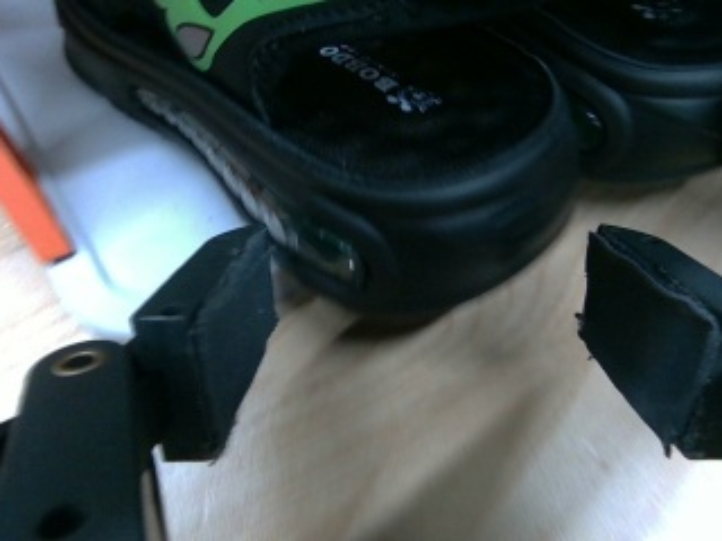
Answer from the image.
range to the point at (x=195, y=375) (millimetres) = 72
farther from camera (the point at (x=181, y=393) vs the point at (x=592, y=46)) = point at (x=592, y=46)
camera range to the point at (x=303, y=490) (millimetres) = 102
